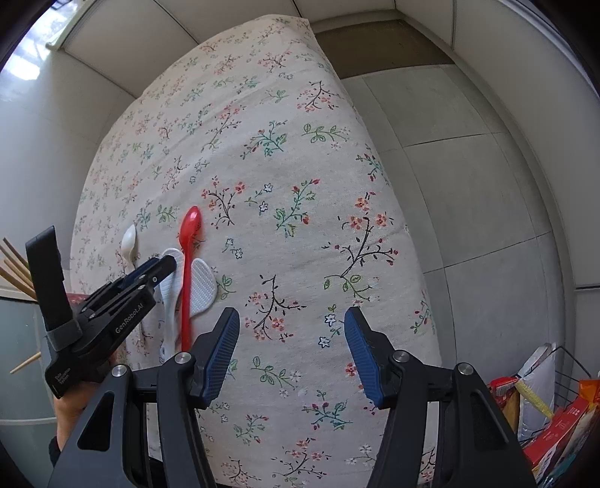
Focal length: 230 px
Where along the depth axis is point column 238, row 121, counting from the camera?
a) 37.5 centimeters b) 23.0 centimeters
b
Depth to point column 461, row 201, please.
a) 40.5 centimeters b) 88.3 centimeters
a
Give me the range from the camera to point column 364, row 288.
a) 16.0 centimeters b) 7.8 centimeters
a
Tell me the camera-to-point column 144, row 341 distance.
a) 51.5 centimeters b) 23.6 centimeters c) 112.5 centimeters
b
